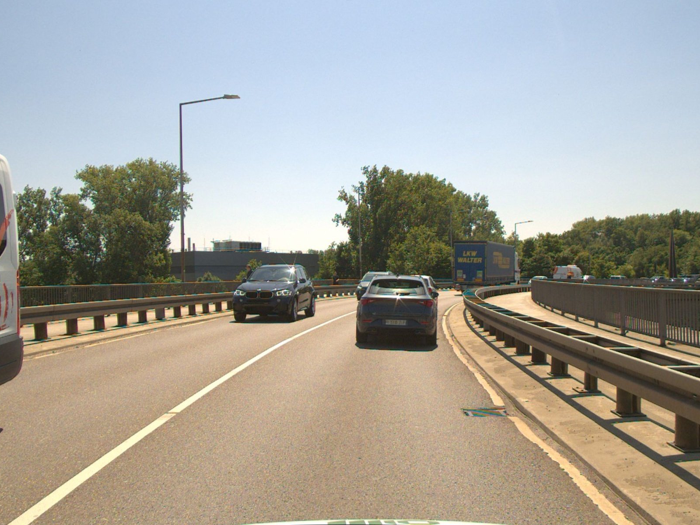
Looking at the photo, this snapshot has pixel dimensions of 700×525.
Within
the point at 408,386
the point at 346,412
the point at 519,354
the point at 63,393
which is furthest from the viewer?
the point at 519,354

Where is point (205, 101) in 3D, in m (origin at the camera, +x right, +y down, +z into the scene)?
(-6.25, -6.62, 30.48)

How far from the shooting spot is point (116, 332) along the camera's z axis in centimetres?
1658

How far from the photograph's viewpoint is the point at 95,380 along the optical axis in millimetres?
9591

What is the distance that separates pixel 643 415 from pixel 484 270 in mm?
47204

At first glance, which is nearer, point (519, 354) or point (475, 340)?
point (519, 354)

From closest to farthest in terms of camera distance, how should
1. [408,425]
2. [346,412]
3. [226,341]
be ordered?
[408,425]
[346,412]
[226,341]

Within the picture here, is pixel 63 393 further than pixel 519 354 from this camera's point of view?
No

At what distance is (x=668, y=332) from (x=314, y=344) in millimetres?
6942

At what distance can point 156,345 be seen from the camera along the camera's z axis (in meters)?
14.3

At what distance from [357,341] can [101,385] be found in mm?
6590

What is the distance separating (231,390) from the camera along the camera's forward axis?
29.4 feet

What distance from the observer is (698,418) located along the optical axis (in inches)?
191

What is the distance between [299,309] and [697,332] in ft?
44.6

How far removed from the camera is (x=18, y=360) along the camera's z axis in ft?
21.6

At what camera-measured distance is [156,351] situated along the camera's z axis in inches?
525

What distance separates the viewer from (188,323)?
20377 mm

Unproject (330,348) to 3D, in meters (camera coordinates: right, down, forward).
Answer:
(-0.40, 1.66, 14.27)

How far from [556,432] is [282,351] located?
7711 mm

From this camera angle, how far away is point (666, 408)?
534cm

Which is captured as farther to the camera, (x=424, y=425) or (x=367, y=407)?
(x=367, y=407)

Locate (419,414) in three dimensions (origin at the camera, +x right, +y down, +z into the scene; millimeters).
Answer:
(759, 1585, 7757)

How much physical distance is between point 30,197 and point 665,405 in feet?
19.5
